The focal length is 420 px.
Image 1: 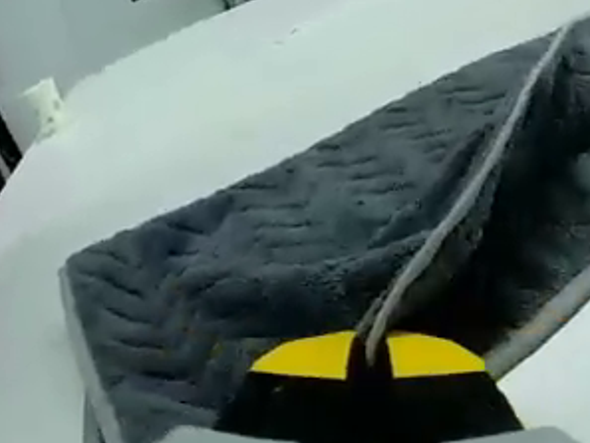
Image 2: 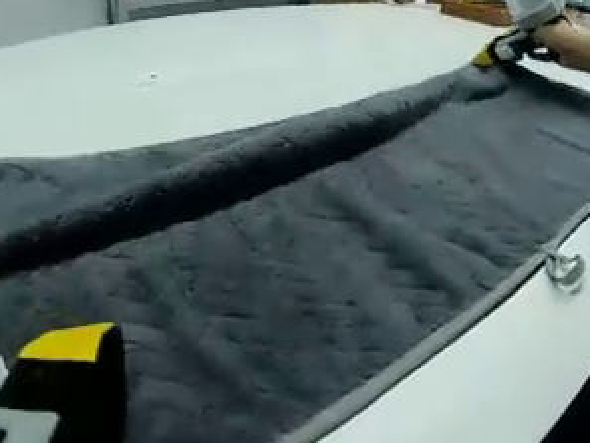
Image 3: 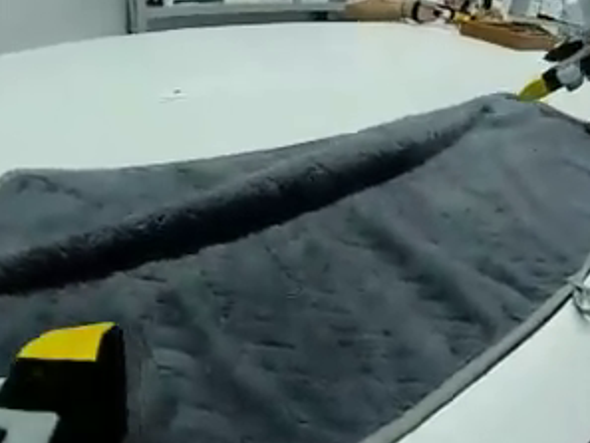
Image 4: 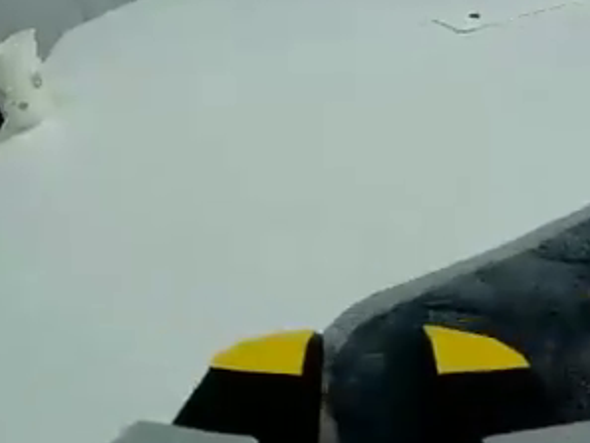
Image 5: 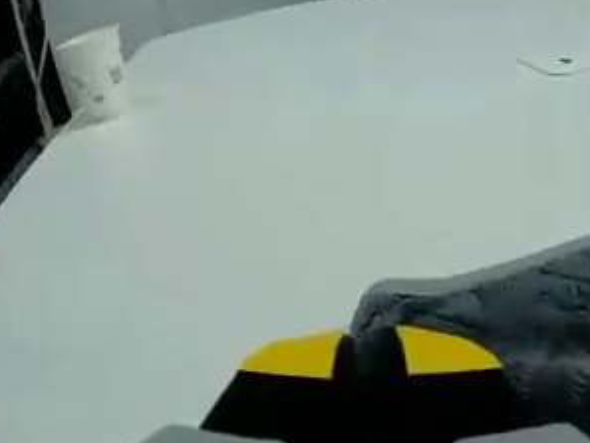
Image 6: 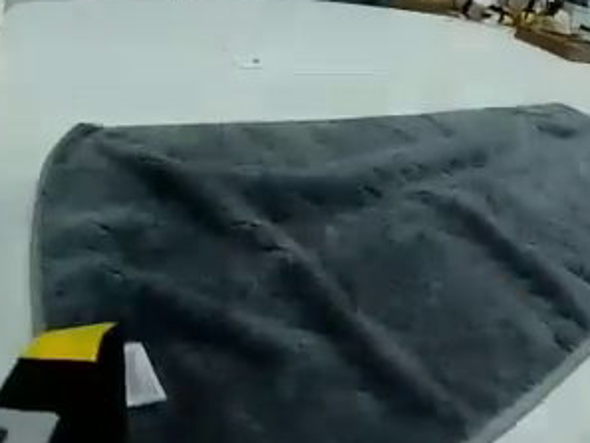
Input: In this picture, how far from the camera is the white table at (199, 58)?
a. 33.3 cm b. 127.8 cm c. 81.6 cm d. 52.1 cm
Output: d
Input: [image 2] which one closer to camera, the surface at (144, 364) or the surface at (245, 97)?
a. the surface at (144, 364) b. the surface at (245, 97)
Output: a
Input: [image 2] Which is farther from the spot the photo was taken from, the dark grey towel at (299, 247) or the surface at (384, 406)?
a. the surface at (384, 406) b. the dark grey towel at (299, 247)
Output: b
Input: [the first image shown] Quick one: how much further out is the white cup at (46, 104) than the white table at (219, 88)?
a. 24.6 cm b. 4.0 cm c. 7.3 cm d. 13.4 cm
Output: d
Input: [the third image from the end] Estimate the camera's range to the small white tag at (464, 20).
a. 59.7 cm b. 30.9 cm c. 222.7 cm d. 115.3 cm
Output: b
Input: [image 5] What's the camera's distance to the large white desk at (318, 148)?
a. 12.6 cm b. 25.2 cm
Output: b
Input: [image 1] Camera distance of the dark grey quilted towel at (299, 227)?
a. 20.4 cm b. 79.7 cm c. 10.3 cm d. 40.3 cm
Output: a
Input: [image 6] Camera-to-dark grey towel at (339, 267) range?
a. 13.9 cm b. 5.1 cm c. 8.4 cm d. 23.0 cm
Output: d
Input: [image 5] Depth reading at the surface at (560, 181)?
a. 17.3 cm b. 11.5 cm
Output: a
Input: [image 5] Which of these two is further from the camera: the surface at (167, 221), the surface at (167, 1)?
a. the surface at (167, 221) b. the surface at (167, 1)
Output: b
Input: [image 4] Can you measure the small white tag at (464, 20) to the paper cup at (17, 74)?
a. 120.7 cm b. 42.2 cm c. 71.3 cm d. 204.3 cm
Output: b
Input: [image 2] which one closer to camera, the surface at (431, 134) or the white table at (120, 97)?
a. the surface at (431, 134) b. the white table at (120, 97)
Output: a
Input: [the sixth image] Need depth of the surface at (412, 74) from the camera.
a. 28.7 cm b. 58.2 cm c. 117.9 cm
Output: b
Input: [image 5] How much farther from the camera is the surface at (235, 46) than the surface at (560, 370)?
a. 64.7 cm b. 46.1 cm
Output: b
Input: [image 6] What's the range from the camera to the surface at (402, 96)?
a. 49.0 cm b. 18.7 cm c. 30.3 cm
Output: a
